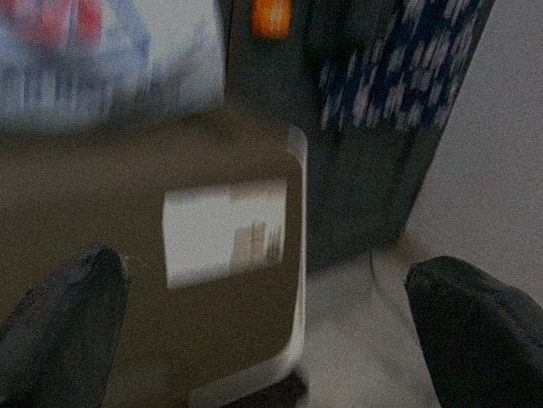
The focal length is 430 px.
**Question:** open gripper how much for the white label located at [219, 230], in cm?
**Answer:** 6.7 cm.

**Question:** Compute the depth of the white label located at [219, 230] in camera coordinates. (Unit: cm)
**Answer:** 30.5 cm.

